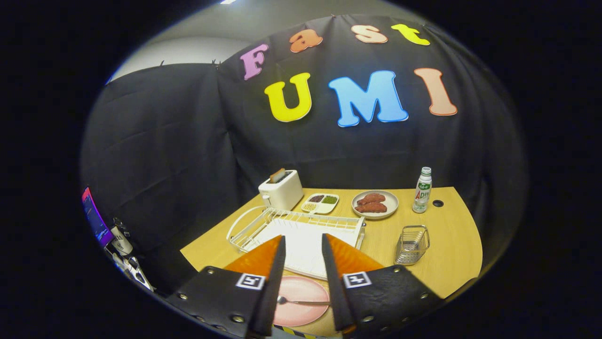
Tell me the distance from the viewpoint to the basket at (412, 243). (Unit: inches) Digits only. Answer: 13
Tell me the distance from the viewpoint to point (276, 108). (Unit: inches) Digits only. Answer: 33
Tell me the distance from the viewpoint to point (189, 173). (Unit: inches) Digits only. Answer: 33
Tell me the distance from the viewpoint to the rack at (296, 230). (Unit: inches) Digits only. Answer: 22
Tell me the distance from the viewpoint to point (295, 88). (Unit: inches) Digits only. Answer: 29
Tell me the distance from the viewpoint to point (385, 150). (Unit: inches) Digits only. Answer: 27
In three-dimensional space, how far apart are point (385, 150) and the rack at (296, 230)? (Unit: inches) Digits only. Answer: 23
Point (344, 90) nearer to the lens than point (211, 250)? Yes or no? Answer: No
